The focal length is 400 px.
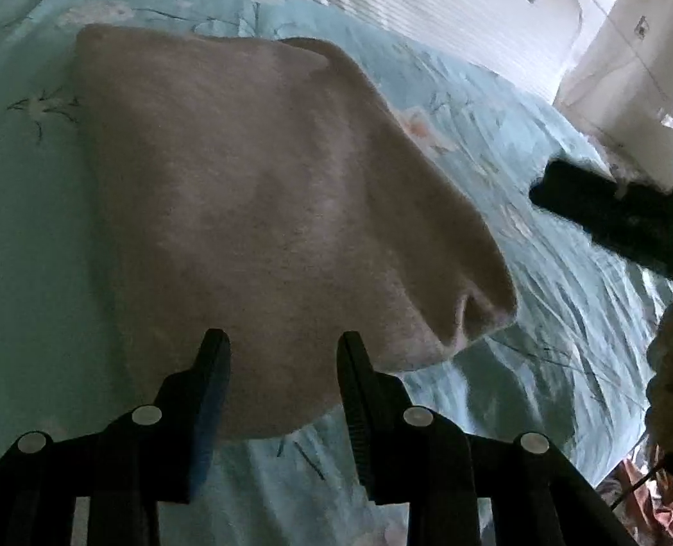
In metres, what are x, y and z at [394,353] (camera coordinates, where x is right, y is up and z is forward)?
(0.028, -0.039, 0.189)

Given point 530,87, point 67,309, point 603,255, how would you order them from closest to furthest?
point 67,309, point 603,255, point 530,87

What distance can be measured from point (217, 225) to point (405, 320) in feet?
0.348

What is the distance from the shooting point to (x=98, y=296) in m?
0.162

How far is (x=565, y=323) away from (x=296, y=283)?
254 millimetres

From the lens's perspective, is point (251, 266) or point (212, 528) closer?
point (212, 528)

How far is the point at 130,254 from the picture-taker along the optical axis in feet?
0.520

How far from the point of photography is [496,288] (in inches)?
9.09

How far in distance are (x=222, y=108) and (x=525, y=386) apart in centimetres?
28.0

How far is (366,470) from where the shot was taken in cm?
8.0

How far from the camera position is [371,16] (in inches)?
20.96

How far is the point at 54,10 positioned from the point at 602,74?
1.775 metres

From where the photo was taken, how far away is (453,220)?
0.821ft

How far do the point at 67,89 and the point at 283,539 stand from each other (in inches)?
12.66

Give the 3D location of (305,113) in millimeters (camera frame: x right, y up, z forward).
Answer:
(-21, 114, 266)

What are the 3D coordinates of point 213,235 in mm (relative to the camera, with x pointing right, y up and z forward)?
(-57, 17, 176)

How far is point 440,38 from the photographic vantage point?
24.23 inches

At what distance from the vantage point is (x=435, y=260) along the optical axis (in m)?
0.238

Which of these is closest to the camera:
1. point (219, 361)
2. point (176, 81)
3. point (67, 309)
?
point (219, 361)

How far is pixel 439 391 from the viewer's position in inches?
8.79

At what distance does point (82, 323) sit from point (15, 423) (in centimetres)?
5.8

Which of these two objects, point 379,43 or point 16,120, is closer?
point 16,120

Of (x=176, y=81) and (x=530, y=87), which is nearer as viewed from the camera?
(x=176, y=81)
